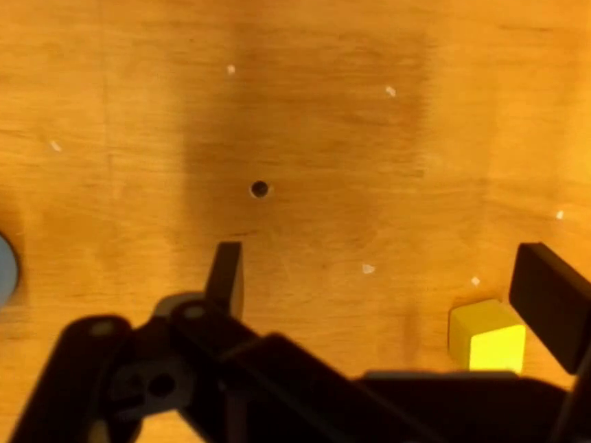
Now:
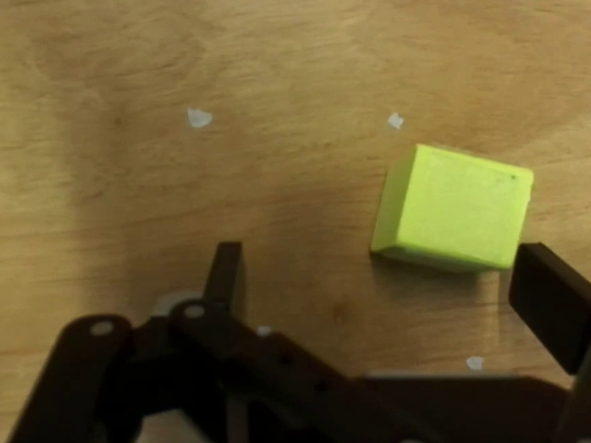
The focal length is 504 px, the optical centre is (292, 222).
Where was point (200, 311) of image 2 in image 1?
on the gripper
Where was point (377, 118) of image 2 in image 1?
[467, 280]
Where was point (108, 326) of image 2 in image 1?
on the gripper
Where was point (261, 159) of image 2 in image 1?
[397, 296]
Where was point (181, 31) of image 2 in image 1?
[363, 221]
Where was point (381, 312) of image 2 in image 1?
hidden
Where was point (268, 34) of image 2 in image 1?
[413, 228]
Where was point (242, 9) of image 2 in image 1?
[401, 212]
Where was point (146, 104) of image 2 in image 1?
[337, 259]
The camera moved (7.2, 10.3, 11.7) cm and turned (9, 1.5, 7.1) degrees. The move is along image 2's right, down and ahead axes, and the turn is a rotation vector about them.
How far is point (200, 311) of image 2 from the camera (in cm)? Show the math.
Match in image 1: it moves with the camera, so can't triangulate
Estimated depth: about 11.3 cm
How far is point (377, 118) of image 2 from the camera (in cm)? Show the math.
Match in image 1: (467, 280)
Lens distortion: small
Without the rotation = (467, 280) rotated by (-9, -1.5, -7.1) degrees = (468, 339)
Shift in y = 339 - 118 = 221 px
Pixels from centre = 339 - 222 = 117 px
Depth = (focal length * move down - pixels from centre * move ahead) / shift = (504 * 10.3 - 117 * 11.7) / 221 = (5191.2 - 1368.9) / 221 = 3822.3 / 221 = 17.3 cm
